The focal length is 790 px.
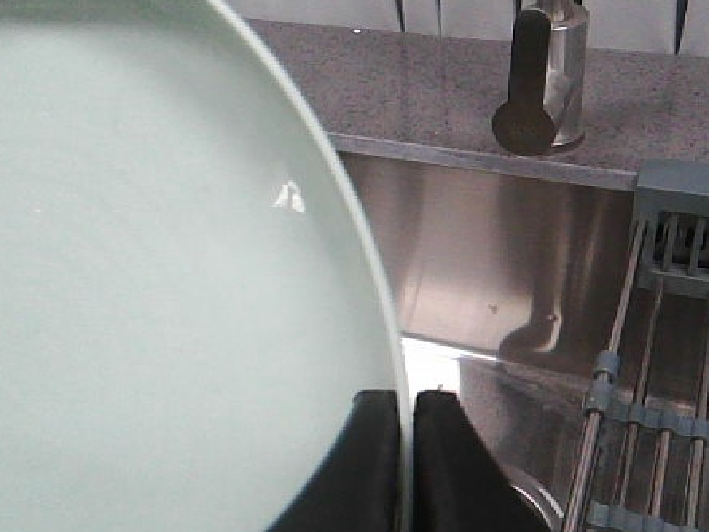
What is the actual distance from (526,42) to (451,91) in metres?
0.175

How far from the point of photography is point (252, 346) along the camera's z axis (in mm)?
153

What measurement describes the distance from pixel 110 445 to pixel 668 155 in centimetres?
46.3

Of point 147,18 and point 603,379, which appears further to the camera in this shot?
point 603,379

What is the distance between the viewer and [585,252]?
570mm

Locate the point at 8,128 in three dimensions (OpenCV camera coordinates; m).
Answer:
(-0.071, -0.029, 0.170)

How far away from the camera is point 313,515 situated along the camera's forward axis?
82 millimetres

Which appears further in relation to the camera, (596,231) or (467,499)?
(596,231)

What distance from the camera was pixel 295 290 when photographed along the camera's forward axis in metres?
0.150

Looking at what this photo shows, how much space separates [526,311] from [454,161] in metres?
0.143

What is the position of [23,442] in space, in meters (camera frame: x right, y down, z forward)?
(-0.068, 0.036, 0.171)

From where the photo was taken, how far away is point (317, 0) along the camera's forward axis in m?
0.747

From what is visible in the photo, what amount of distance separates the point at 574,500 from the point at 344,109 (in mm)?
382

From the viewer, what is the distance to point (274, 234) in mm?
152

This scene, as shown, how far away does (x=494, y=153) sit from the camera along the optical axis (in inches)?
22.00

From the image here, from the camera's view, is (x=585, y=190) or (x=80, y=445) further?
(x=585, y=190)

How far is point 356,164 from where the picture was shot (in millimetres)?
612
